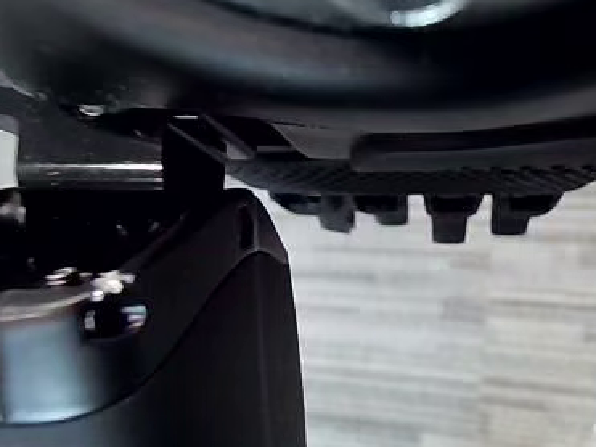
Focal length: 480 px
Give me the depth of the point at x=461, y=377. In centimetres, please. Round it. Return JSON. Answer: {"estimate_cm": 60}
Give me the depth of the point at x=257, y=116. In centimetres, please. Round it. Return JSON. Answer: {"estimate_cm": 6}
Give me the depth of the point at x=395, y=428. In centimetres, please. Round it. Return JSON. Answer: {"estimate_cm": 62}
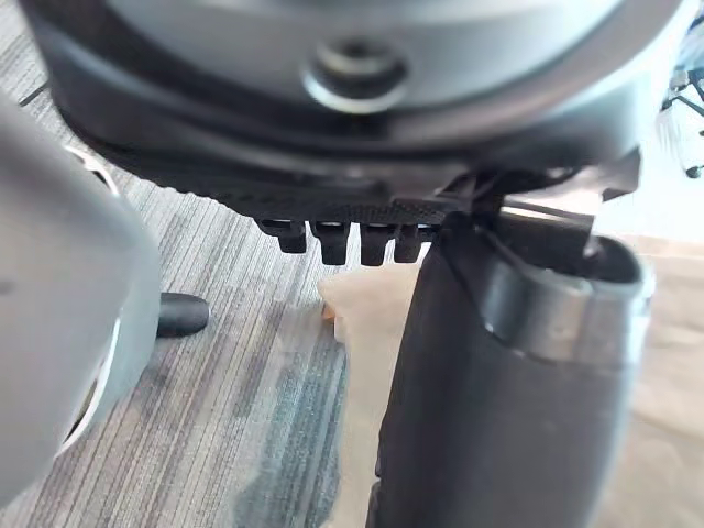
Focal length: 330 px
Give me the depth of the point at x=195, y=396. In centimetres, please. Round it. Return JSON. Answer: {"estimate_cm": 55}
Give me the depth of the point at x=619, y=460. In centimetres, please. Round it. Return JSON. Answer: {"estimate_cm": 16}
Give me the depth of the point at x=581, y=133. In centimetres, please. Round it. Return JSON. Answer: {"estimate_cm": 5}
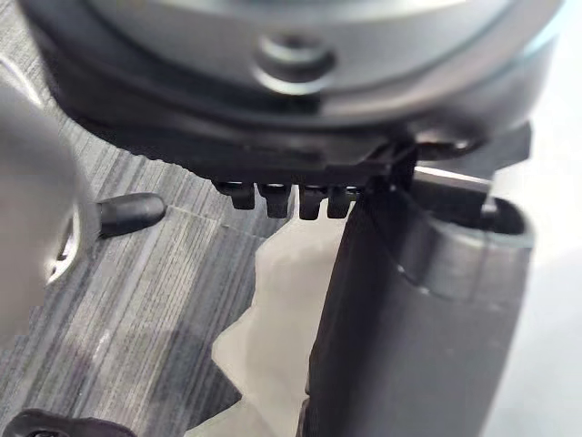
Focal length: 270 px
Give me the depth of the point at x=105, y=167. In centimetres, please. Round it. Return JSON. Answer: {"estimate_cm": 52}
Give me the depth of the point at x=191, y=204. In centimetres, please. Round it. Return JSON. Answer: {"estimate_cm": 57}
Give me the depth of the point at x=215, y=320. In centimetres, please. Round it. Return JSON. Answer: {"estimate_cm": 57}
